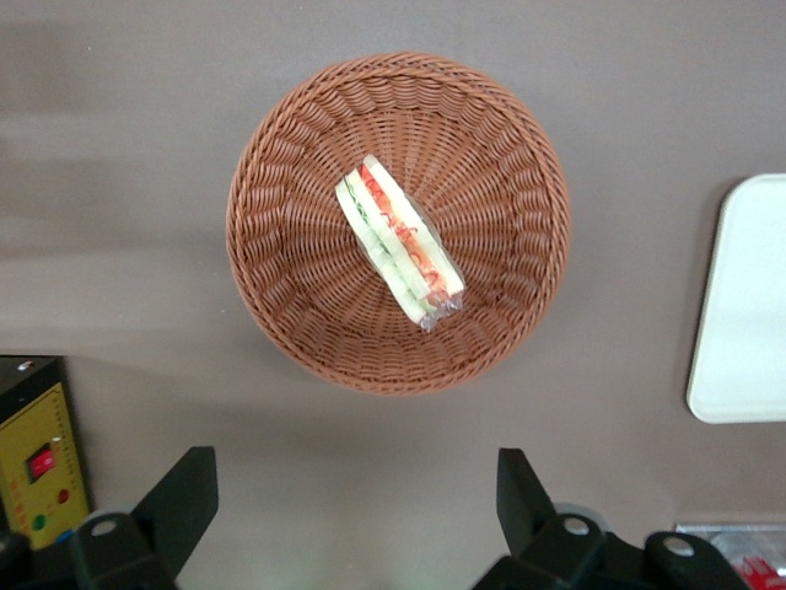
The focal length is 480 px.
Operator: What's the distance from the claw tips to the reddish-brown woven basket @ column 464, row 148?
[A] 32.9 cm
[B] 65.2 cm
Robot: [A]
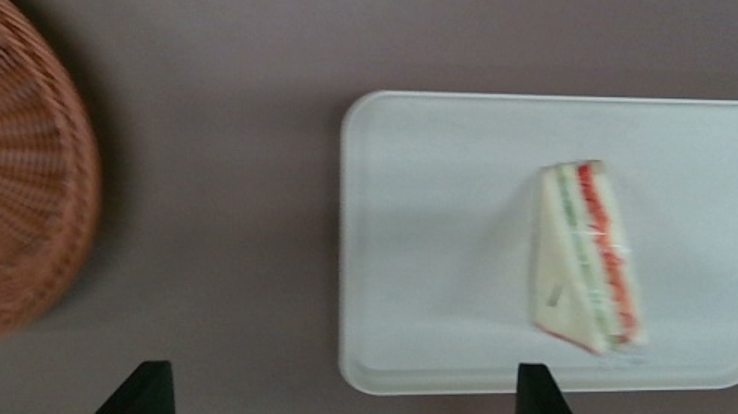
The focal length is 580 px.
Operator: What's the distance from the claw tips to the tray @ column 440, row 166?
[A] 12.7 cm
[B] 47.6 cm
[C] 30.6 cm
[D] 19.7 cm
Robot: [C]
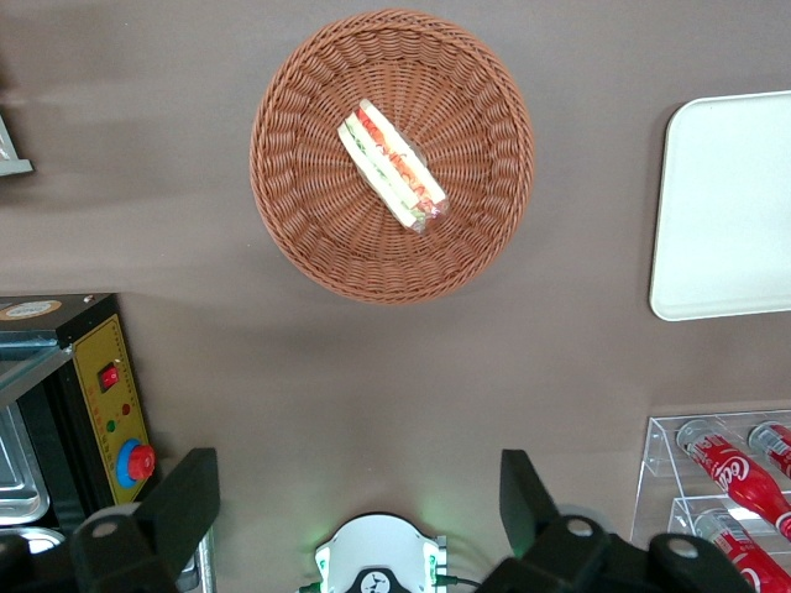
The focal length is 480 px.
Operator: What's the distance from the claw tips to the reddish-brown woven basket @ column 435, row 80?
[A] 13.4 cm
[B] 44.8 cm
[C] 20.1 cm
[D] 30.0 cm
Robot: [B]
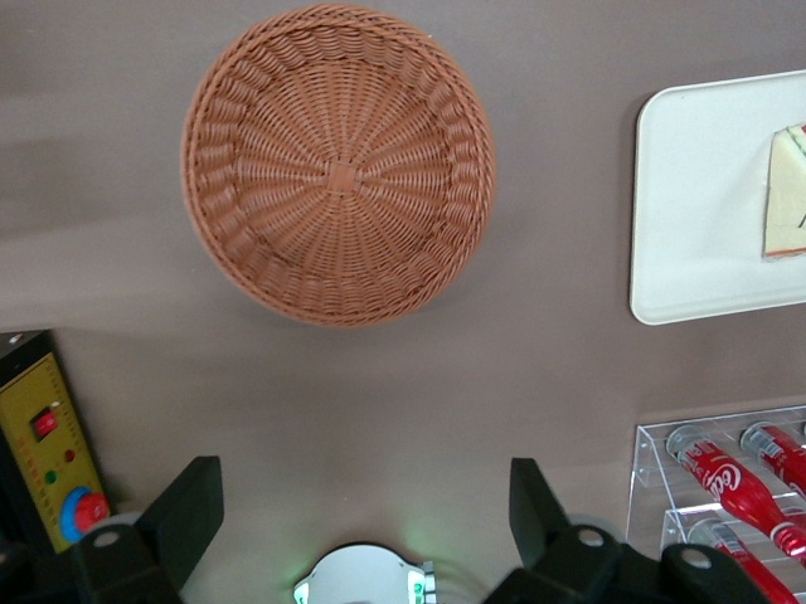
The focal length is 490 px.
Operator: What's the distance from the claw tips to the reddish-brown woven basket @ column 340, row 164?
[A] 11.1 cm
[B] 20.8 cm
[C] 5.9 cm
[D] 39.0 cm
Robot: [D]
